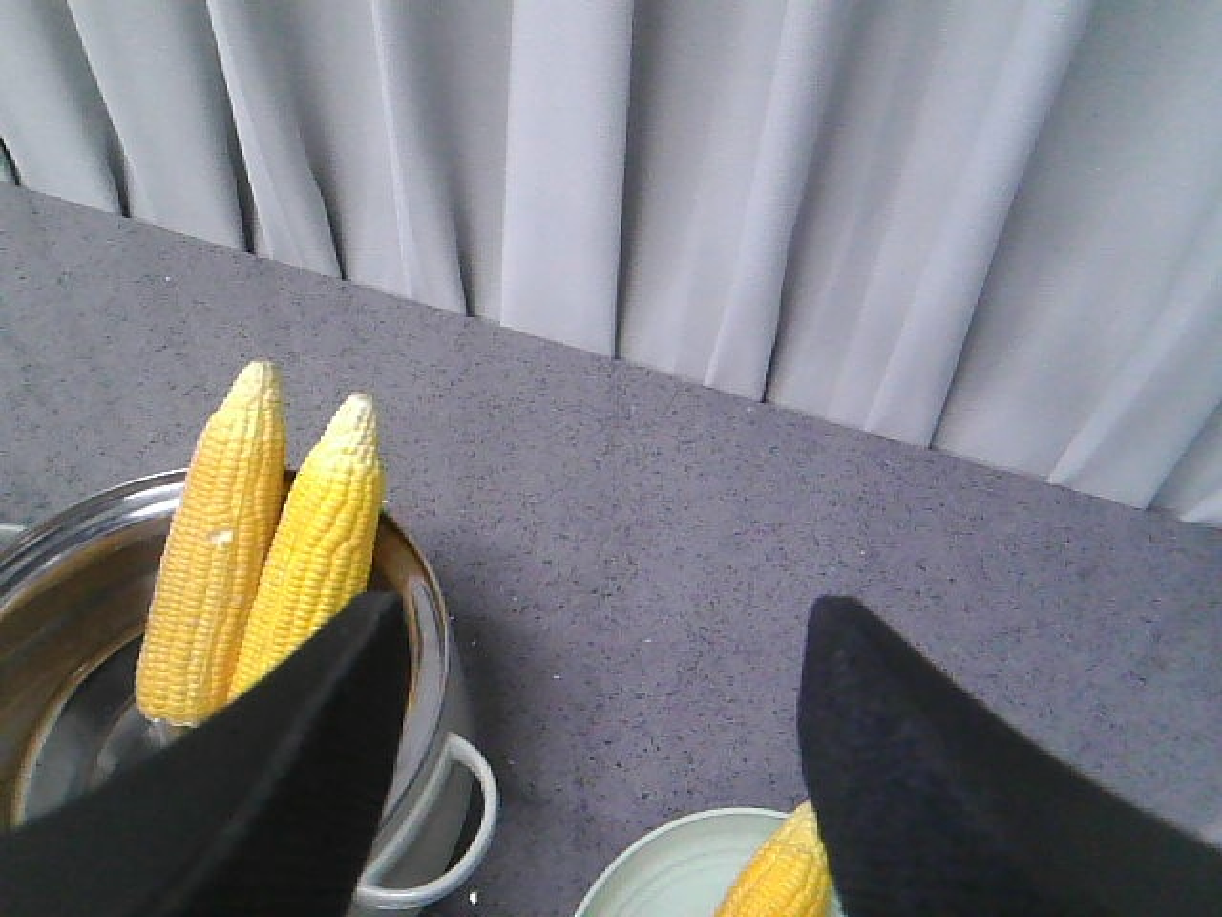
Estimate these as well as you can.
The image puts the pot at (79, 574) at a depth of 47 cm.
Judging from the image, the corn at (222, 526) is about 18 cm long.
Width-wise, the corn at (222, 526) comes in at 4 cm.
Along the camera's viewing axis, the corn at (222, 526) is 44 cm out.
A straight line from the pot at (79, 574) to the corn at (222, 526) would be 9 cm long.
